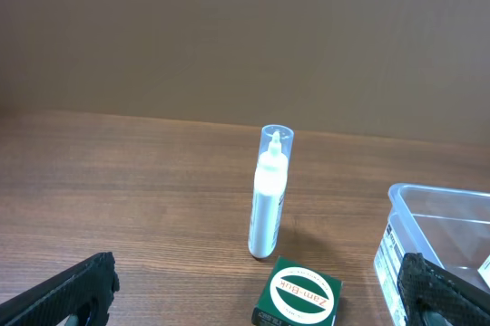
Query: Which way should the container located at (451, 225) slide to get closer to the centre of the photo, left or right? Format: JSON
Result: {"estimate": "left"}
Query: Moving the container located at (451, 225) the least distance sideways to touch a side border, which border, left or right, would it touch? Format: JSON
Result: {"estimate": "right"}
